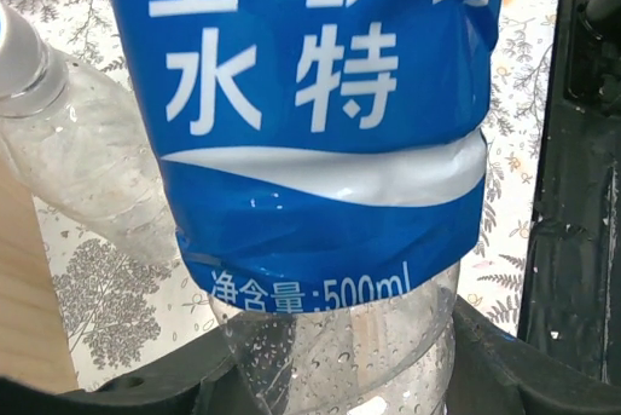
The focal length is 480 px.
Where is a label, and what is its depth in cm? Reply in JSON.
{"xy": [312, 79], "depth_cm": 5.8}
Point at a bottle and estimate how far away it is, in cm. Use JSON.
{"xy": [68, 130], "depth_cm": 18.0}
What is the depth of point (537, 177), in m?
0.406
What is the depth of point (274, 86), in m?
0.058
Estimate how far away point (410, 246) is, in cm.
7.1
